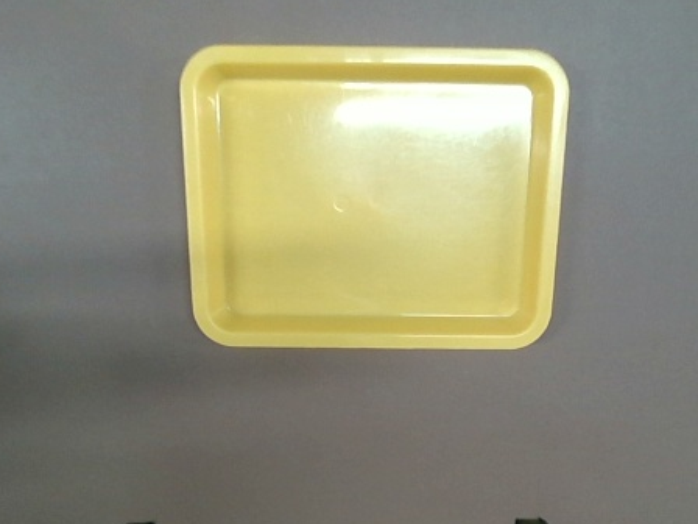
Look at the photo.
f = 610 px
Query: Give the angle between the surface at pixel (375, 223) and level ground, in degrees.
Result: 0°
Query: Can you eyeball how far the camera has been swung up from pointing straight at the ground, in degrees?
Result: 9°
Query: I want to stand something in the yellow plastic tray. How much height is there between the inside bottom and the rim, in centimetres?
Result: 2.6 centimeters
